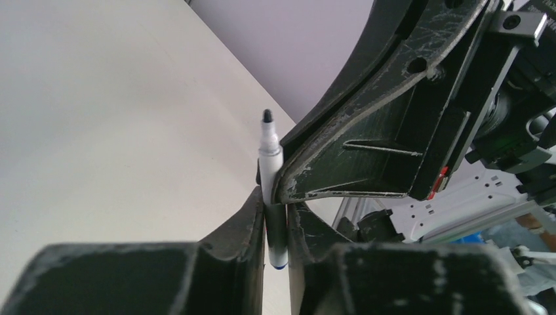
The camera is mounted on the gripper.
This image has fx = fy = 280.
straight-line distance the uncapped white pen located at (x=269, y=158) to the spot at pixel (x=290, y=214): 0.9 in
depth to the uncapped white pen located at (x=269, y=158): 4.2 in
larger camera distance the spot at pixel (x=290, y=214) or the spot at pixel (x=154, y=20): the spot at pixel (x=154, y=20)
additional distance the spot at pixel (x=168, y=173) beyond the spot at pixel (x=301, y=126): 12.7 in
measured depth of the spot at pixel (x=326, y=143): 4.5 in
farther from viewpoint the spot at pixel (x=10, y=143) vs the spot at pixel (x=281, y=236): the spot at pixel (x=10, y=143)
